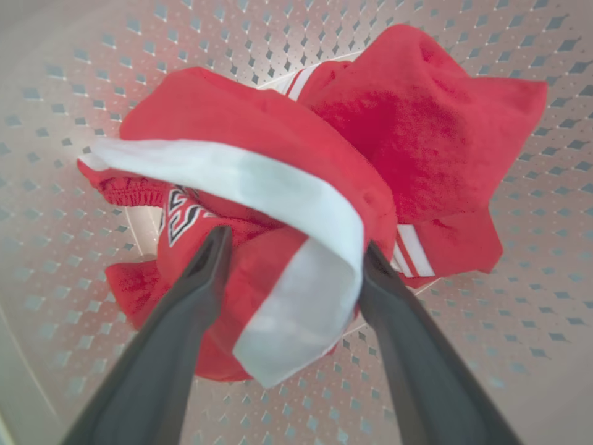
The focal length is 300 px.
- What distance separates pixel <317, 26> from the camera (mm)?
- 173 mm
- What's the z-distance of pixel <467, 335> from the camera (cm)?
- 16.9 cm
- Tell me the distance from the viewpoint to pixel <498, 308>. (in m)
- 0.171 m
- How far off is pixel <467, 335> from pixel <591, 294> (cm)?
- 6.2 cm
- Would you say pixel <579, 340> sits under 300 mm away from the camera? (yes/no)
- yes
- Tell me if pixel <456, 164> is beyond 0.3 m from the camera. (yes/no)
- no
